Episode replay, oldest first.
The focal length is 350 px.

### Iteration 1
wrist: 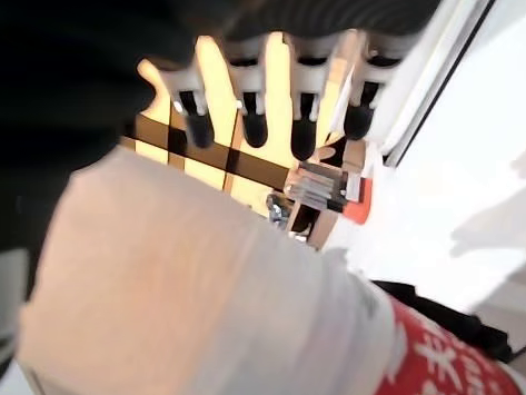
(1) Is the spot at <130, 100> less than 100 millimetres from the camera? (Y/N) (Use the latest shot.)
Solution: Y
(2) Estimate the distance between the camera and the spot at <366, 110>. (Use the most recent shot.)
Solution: That's 173 millimetres.

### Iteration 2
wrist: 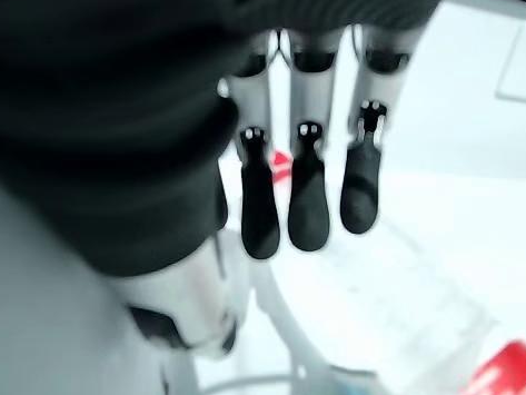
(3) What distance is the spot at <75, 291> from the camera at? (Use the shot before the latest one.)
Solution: Roughly 95 millimetres.
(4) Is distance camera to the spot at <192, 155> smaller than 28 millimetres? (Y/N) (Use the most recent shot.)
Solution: N
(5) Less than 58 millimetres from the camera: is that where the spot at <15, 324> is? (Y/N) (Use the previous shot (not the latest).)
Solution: N
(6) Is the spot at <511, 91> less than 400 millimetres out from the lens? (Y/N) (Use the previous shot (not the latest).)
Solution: Y
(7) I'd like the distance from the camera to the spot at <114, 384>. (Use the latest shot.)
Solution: Approximately 84 millimetres.
